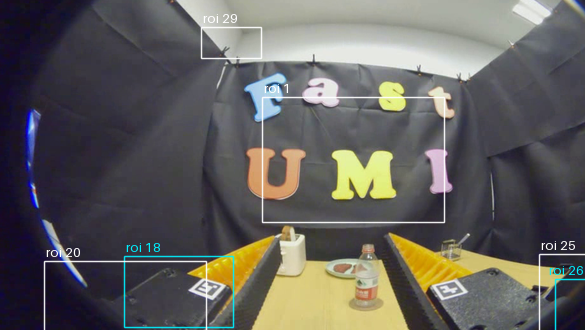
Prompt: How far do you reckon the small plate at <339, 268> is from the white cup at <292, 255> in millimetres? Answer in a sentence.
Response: The estimated distance from the white cup at <292, 255> to the small plate at <339, 268> is 237 millimeters.

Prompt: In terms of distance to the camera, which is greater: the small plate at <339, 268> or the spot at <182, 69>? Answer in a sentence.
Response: Of the two, the small plate at <339, 268> and the spot at <182, 69>, the farther is the spot at <182, 69>.

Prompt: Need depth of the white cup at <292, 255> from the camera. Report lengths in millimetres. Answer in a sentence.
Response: The range from the camera to the white cup at <292, 255> is 711 millimeters.

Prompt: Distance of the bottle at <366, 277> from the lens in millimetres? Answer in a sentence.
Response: The bottle at <366, 277> appears at a camera distance of 418 millimeters.

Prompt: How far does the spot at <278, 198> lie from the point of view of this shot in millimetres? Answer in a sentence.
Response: The distance between the lens and the spot at <278, 198> is 1066 millimeters.

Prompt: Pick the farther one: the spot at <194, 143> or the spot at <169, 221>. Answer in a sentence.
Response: Of the spot at <194, 143> and the spot at <169, 221>, the more remote from the camera is the spot at <194, 143>.

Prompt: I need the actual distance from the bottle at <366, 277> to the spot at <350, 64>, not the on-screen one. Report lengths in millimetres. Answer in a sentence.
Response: As the crow flies, the bottle at <366, 277> to the spot at <350, 64> is 1433 millimeters.

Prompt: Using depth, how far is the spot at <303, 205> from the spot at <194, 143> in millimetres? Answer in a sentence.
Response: As the crow flies, the spot at <303, 205> to the spot at <194, 143> is 735 millimeters.

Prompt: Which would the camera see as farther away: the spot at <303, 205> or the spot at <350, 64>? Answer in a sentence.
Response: Looking at the spot at <303, 205> and the spot at <350, 64>, the one further back is the spot at <350, 64>.

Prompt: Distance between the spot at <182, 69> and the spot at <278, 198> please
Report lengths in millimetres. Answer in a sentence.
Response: The Euclidean distance from the spot at <182, 69> to the spot at <278, 198> measures 1034 millimeters.

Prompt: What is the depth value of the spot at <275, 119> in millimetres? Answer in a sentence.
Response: From the lens, the spot at <275, 119> is about 1197 millimeters away.

